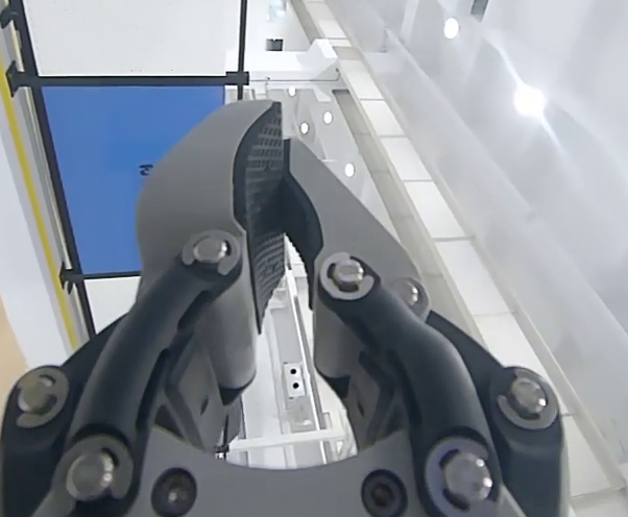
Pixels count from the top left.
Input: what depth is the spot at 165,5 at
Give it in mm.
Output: 2045 mm
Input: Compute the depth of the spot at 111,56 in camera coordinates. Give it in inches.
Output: 86.0 in
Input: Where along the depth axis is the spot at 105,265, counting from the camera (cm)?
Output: 323.1 cm
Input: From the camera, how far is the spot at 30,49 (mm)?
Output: 2098 mm
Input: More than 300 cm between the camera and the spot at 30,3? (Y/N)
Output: N
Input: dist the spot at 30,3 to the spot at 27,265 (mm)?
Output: 1341 mm
